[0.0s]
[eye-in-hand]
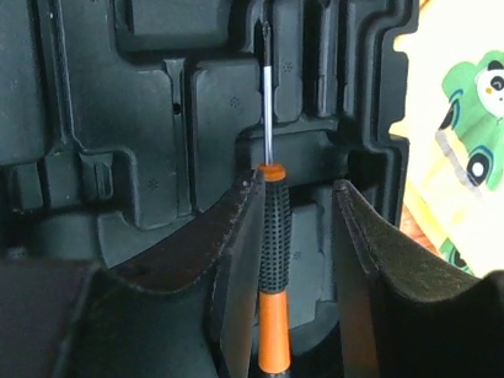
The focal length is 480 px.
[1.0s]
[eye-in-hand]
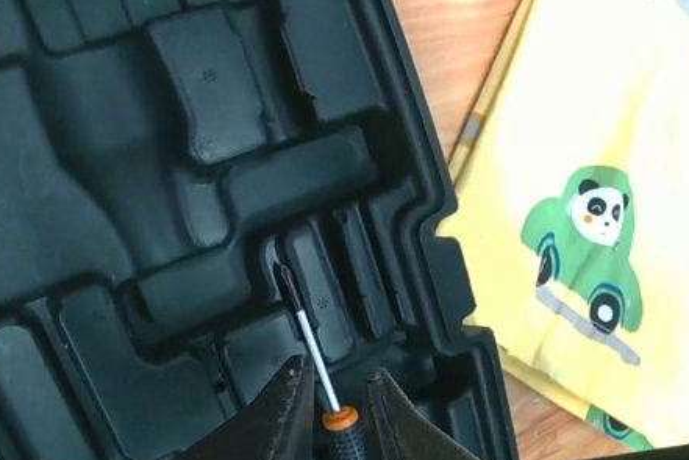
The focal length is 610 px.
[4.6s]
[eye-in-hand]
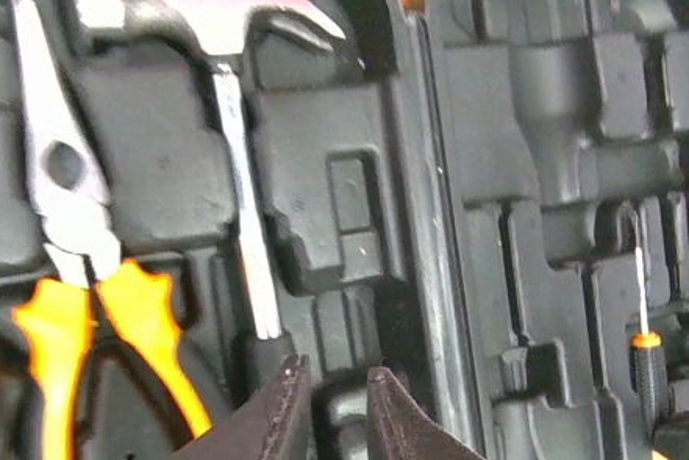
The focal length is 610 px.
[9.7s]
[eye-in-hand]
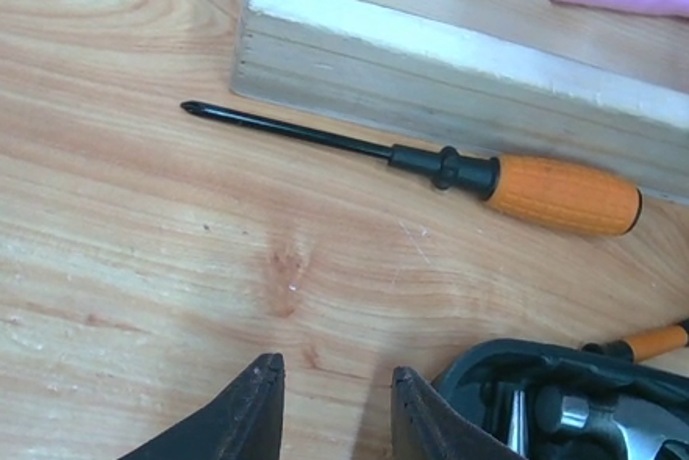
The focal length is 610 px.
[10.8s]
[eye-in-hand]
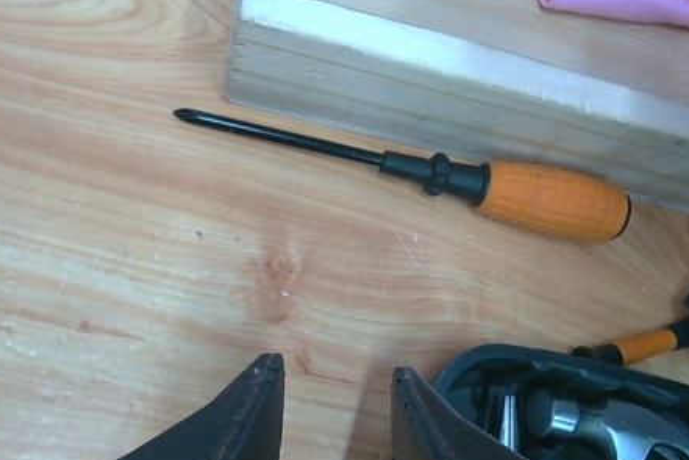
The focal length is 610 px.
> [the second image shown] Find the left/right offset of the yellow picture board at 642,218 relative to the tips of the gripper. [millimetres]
Right: 131 mm.
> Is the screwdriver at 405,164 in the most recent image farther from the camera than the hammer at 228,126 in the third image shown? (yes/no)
Yes.
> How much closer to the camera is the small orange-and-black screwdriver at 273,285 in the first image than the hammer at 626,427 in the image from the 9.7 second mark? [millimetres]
52 mm.
